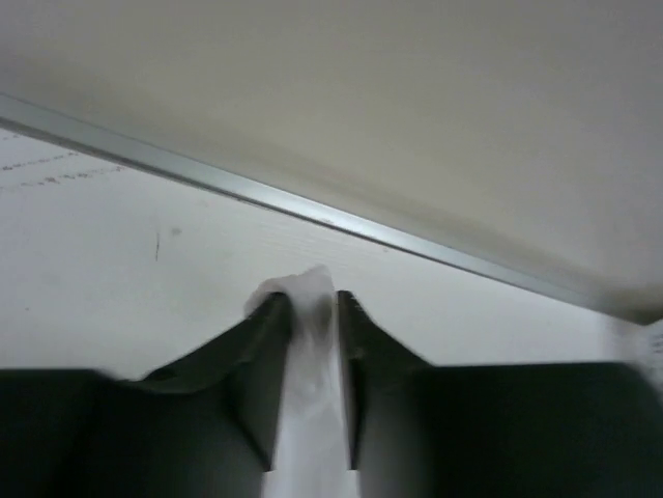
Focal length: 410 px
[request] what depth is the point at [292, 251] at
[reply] 39.6 centimetres
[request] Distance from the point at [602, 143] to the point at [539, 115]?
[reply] 6.1 centimetres
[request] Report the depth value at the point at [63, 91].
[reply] 32.4 centimetres
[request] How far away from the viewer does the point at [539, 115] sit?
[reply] 28.0 centimetres
